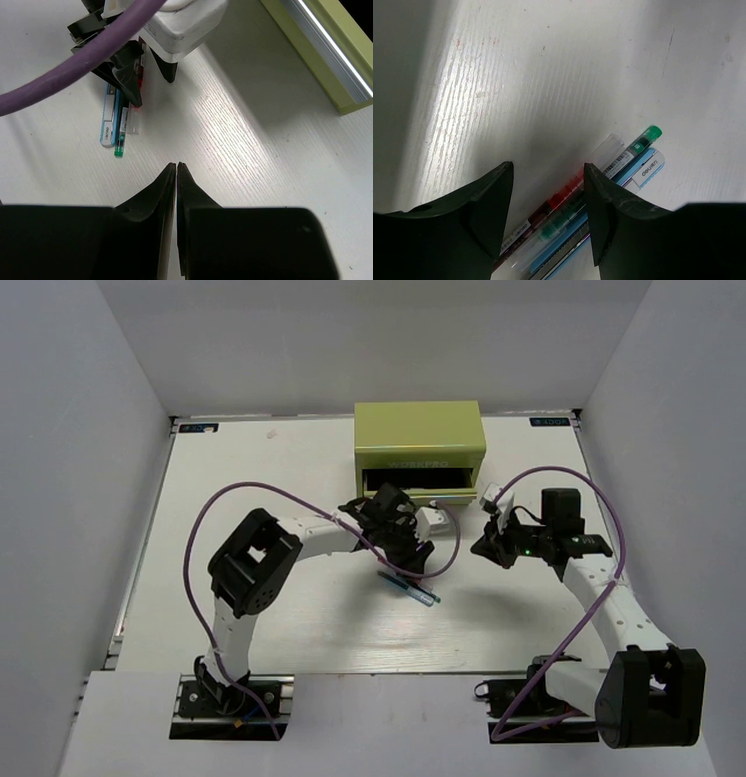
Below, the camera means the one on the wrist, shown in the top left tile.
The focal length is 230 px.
end effector tip to the pens at (118, 125) distance: 15.0 cm
